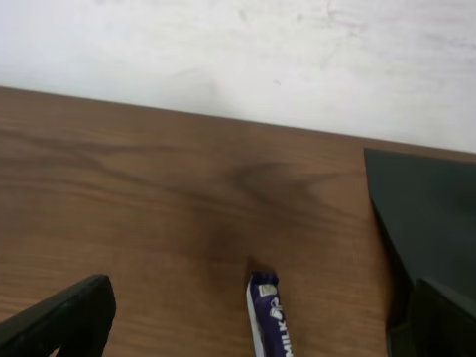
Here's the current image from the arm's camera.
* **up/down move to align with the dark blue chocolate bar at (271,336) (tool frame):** 0.18 m down
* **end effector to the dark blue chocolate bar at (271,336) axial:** 0.13 m
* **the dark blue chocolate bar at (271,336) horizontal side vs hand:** right
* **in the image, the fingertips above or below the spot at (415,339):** above
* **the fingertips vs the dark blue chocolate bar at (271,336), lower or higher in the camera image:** higher
